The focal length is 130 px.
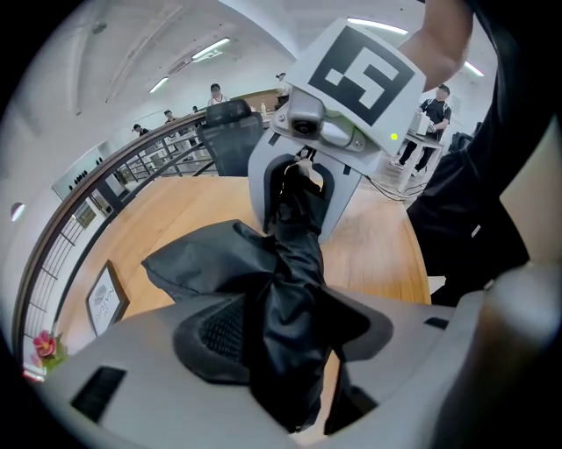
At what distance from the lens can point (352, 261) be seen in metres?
0.177

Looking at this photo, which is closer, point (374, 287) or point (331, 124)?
point (331, 124)

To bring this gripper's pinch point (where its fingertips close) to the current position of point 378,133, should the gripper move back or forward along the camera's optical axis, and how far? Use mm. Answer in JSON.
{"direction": "back", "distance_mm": 42}

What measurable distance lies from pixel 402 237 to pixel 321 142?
224mm

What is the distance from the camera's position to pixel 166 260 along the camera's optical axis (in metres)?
0.094

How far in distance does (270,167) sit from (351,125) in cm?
7.7

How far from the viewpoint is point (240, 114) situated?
0.786 metres

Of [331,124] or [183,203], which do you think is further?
[183,203]

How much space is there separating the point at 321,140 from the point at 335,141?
12 millimetres

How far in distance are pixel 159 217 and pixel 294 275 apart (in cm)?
41.6

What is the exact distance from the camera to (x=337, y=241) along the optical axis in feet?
0.665

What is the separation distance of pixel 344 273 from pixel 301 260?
0.095 metres

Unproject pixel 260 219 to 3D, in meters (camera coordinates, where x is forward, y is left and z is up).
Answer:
(0.145, 0.023, 0.003)

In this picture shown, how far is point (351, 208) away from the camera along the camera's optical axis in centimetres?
24.7

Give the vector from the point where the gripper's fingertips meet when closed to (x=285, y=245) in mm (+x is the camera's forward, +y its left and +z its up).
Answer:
(11, 4, 33)

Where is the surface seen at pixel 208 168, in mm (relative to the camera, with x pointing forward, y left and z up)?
(972, 598, 447)

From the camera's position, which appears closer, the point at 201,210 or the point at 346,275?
the point at 346,275

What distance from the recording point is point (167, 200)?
1.168 ft

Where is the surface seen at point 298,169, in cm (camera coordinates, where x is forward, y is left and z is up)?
(13.6, -1.8, 5.7)

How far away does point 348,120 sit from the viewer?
0.263 feet

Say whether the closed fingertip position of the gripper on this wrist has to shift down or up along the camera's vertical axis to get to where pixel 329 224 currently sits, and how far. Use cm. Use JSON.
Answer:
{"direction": "up", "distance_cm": 5.2}

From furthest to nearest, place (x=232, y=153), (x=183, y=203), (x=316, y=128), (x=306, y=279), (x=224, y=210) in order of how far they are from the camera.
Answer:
(x=232, y=153) → (x=183, y=203) → (x=224, y=210) → (x=306, y=279) → (x=316, y=128)

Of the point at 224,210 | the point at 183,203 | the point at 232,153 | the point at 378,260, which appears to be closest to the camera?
the point at 378,260

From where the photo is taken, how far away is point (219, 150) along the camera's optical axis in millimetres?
841

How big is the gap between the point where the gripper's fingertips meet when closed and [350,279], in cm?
10.4

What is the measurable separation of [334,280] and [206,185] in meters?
0.419

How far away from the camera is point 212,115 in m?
0.728
